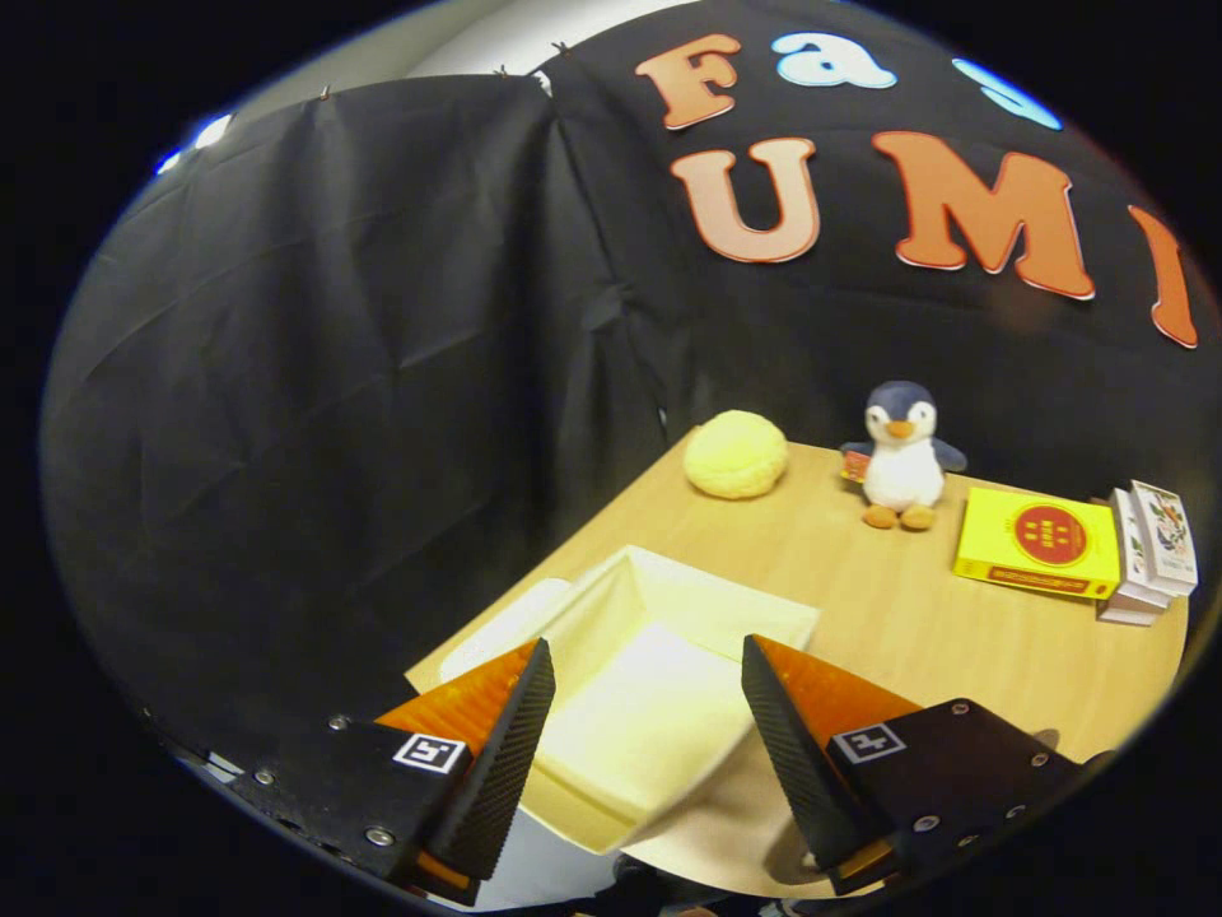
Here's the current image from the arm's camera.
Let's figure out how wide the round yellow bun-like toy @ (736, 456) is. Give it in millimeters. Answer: I'd say 159 millimeters.
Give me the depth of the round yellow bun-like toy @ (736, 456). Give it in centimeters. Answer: Roughly 64.1 centimeters from the viewpoint.
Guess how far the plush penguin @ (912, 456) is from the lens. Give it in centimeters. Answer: Looks like 50.5 centimeters.
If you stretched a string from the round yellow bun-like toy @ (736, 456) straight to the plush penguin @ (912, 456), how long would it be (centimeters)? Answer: Around 27.2 centimeters.
